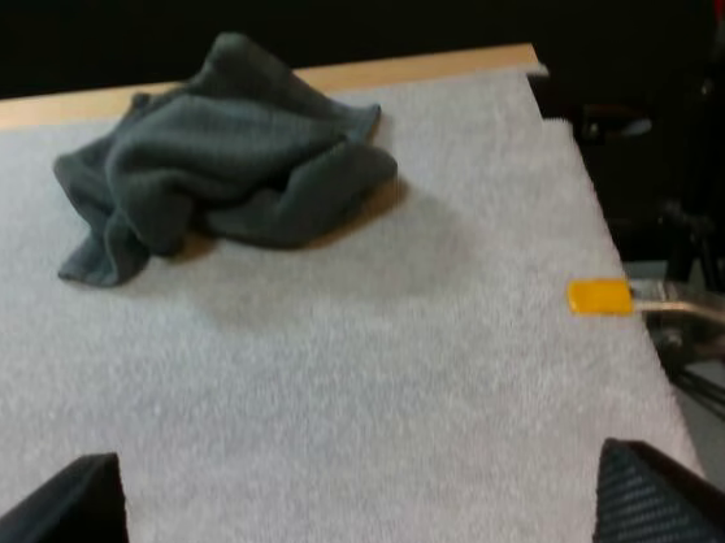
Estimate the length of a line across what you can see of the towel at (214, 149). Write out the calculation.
Real size ~ 25.3 cm
Endpoints: (60, 182), (378, 115)
Size in pixels = sqrt((378 - 60)**2 + (182 - 115)**2) = 325 px
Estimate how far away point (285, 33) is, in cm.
109.9
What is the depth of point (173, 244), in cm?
54.0
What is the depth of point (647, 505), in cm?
9.7
